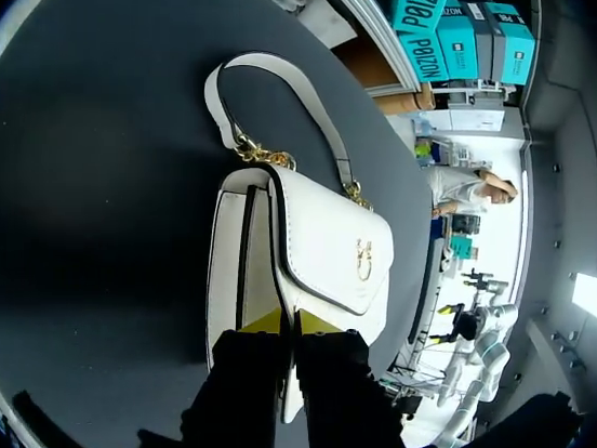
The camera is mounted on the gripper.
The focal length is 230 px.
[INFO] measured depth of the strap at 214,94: 11 centimeters
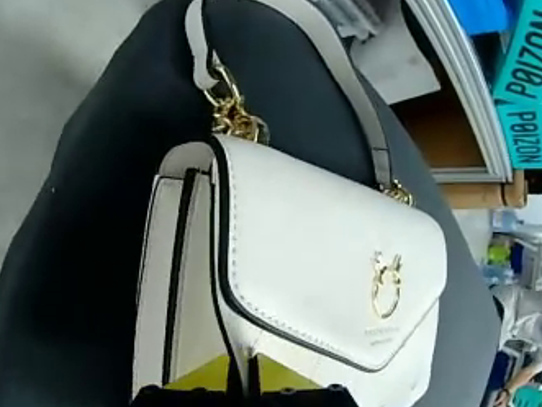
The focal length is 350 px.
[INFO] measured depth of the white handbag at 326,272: 12 centimeters
